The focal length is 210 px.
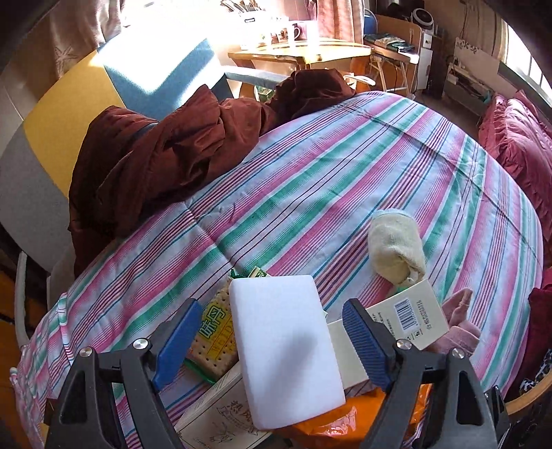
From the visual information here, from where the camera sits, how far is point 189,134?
0.710 ft

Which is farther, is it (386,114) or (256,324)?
(386,114)

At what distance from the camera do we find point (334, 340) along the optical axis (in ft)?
0.42

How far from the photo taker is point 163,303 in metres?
0.21

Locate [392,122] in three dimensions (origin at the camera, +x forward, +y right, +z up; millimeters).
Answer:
(309, 232, 228)

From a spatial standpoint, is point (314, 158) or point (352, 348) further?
point (314, 158)

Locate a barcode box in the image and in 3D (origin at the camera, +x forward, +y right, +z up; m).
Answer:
(410, 317), at (0.125, 0.103, -0.056)

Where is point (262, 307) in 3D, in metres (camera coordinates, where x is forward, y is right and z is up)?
(0.126, -0.005, -0.040)

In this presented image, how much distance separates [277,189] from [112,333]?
0.29 meters

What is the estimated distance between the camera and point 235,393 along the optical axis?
0.11 m

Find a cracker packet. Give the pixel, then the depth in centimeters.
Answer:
(214,332), 17.5 centimeters

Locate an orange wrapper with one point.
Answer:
(331, 424)

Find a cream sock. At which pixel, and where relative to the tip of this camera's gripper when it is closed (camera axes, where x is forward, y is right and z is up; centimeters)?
(397, 245), offset (3.2, 11.1, 3.1)

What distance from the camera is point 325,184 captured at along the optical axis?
25.8 centimetres

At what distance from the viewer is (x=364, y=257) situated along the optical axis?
0.676 feet

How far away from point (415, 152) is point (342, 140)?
12.9 centimetres

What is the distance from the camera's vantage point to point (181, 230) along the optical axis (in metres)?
0.25

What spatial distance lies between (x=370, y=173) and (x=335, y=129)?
4.44 inches

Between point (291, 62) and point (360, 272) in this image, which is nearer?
point (360, 272)

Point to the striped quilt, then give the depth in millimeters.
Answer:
[310, 172], 270 millimeters

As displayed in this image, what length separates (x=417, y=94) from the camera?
1206 mm

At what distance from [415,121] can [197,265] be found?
0.47 metres

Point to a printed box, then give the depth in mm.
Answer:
(221, 411), 107 mm
